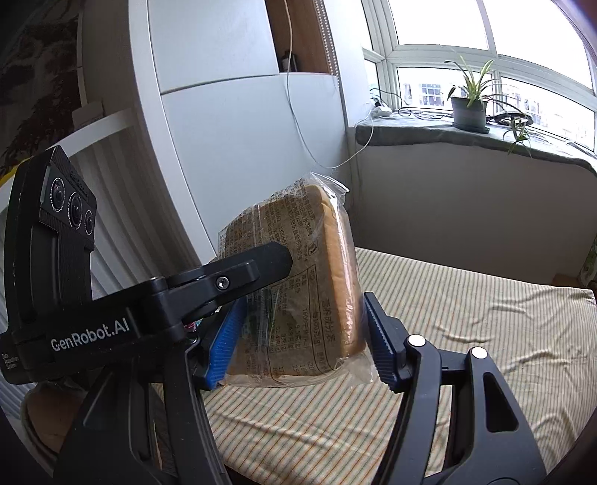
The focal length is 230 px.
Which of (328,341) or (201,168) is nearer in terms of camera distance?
(328,341)

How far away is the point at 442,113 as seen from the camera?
918 mm

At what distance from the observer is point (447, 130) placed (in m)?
0.547

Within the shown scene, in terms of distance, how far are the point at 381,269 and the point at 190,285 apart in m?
0.391

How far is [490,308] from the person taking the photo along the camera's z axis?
0.265 m

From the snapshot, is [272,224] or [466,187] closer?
[272,224]

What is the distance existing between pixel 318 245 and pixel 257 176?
0.417m

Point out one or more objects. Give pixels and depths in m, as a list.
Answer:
- bed [448, 317]: 0.284 m

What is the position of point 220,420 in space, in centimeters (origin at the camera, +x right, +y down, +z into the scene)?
(-10.3, 24.0, 21.4)

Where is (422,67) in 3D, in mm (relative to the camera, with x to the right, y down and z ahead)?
(736, -1009, 948)

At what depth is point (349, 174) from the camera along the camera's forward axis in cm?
83.4

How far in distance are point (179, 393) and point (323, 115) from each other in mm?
725

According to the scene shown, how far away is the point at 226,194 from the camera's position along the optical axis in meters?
0.427

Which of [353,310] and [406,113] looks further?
[406,113]

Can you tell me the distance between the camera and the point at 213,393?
0.250 meters

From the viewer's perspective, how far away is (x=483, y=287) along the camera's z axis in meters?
0.303

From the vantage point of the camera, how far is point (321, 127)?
636 mm

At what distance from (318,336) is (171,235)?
46.4cm
